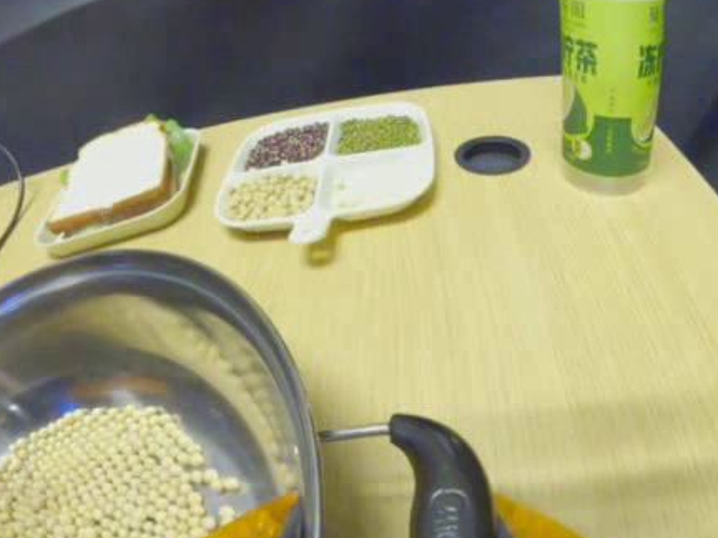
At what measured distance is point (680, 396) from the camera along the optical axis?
0.21 metres

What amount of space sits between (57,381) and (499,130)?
0.38 m

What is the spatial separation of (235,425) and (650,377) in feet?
0.63

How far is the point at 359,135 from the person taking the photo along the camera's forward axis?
433 mm

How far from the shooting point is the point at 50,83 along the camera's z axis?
59.3 cm

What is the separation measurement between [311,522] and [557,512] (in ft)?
0.40

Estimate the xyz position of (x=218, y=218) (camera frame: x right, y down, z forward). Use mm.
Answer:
(-101, -42, 375)

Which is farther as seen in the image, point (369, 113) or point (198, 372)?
point (369, 113)

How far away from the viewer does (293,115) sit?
1.709 ft

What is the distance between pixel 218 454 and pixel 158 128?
38.4cm

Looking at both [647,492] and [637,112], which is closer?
[647,492]

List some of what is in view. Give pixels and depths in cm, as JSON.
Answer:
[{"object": "pot", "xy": [63, 351], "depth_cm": 23.9}, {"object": "bottle", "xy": [610, 52], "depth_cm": 25.7}]

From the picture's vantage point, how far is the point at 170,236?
40.3cm

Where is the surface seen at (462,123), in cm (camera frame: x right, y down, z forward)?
(8.9, -14.4, 44.2)

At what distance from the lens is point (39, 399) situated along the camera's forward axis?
0.792 feet

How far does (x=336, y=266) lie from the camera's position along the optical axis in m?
0.33

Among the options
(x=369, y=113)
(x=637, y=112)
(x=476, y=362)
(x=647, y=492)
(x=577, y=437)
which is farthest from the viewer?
(x=369, y=113)

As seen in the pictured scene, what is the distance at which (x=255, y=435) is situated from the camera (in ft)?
0.65
